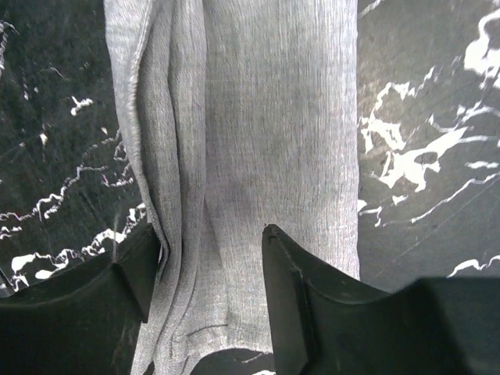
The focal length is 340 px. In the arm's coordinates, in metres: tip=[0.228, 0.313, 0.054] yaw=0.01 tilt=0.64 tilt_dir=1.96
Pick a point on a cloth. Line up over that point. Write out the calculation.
Cloth: at (236, 68)
Going straight down, the gripper lands at: (225, 209)
Gap right in the image ≈ 0.006 m
Gap up in the image ≈ 0.069 m
Image right, in the arm's axes = (cos(yaw), sin(yaw)) = (cos(0.01), sin(0.01)) = (1.000, 0.010)
Image up, in the arm's axes = (-sin(yaw), cos(yaw)) = (-0.010, 1.000)
Move = gap right × image right + gap up × image up = 0.006 × (1.000, 0.010) + 0.069 × (-0.010, 1.000) = (0.005, 0.069) m
Target = tip + move = (0.228, 0.313) + (0.005, 0.069) = (0.233, 0.382) m
Distance to move = √(0.005² + 0.069²) = 0.069 m
Lined up already (within 0.02 m)? 0.069 ≥ 0.02, so no
